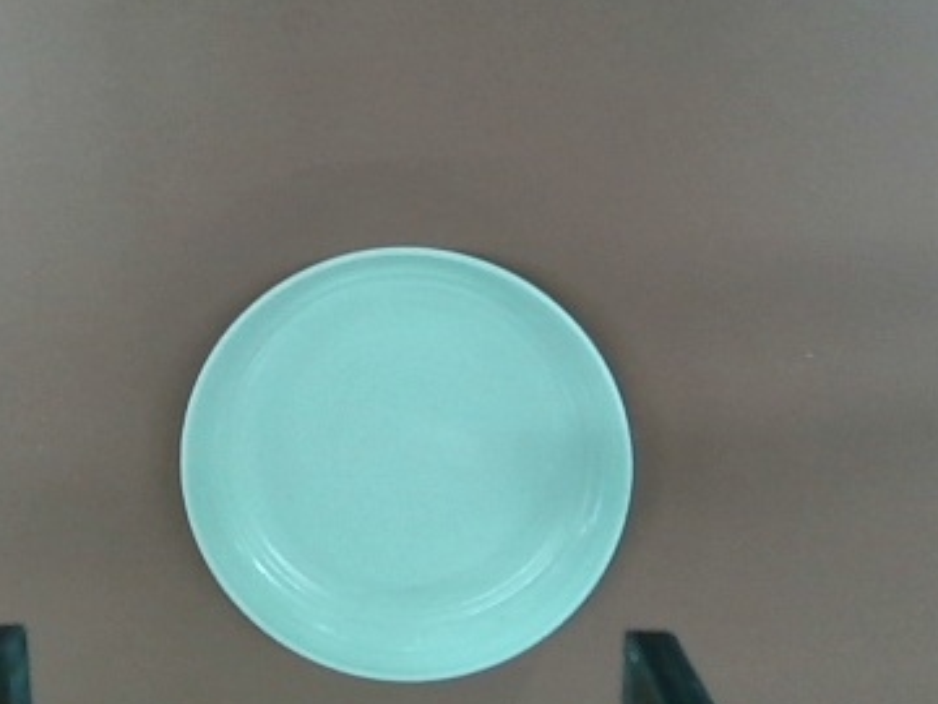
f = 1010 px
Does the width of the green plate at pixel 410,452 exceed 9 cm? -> Yes
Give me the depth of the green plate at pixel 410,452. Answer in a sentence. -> From the lens, the green plate at pixel 410,452 is about 46.3 cm away.
